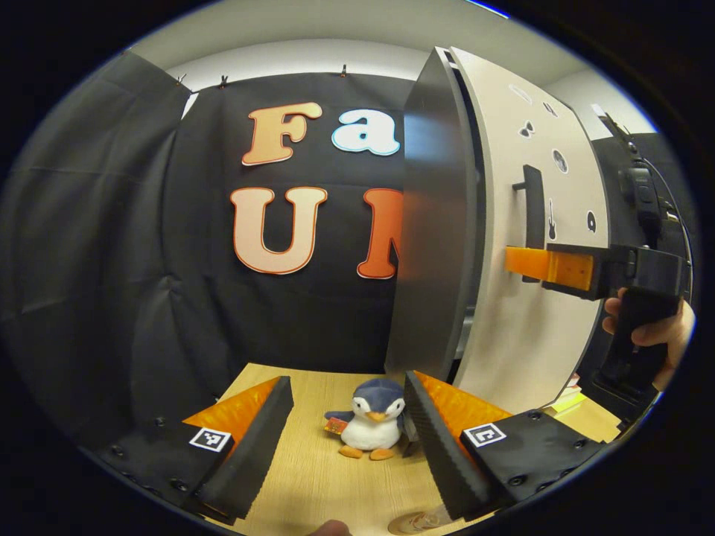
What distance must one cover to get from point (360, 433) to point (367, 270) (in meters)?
0.524

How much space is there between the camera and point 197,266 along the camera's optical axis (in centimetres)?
71.6

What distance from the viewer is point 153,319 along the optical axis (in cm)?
57.3

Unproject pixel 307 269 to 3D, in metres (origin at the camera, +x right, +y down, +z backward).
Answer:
(-0.157, 0.004, -0.744)

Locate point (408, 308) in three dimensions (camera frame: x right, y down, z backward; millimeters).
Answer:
(106, 95, -484)

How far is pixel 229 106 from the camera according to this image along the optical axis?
65.1 centimetres

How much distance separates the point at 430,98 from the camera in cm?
33.9

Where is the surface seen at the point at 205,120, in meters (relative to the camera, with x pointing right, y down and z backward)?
(-0.596, -0.677, -0.629)

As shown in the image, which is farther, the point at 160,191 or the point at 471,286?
the point at 160,191

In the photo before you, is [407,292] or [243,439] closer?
[243,439]

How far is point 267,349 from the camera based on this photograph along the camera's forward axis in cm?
78.0

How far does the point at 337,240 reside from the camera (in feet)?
2.414

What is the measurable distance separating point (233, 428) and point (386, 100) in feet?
3.545

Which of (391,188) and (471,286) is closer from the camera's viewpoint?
(471,286)

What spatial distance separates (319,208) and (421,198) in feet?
1.244

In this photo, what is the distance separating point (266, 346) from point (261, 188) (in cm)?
61.9

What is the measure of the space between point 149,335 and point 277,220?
0.639 meters

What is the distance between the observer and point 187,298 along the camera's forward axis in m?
0.698

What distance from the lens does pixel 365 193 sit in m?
0.720

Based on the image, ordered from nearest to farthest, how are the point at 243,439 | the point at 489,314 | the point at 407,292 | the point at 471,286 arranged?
the point at 243,439 < the point at 489,314 < the point at 471,286 < the point at 407,292

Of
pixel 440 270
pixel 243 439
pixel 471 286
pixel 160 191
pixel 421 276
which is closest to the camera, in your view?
pixel 243 439

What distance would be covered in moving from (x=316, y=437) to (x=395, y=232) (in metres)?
0.688

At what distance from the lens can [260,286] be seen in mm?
739
